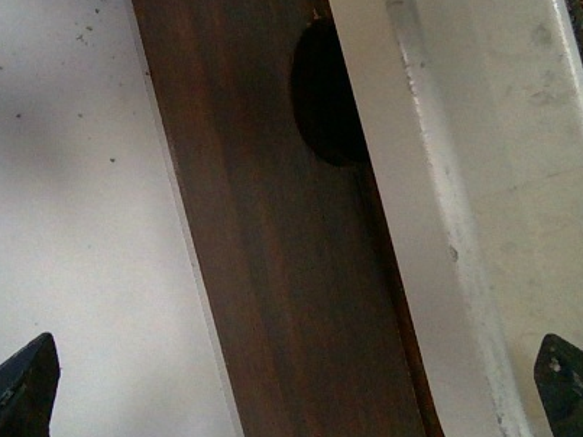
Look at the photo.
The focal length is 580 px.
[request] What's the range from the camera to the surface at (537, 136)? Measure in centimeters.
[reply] Estimated at 10.8 centimeters.
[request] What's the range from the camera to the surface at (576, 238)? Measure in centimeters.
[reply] Estimated at 10.7 centimeters.
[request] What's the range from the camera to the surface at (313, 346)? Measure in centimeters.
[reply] Estimated at 18.3 centimeters.
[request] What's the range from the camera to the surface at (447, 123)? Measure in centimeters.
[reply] Estimated at 9.7 centimeters.
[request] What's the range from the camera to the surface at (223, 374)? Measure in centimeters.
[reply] Estimated at 24.8 centimeters.
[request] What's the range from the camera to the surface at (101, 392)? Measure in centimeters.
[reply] Estimated at 21.9 centimeters.
